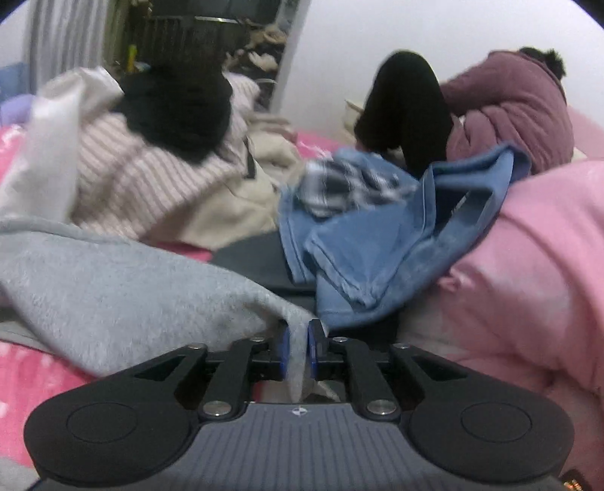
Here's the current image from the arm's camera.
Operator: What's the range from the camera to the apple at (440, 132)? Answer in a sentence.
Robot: I can't see the apple here.
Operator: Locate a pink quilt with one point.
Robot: (529, 264)
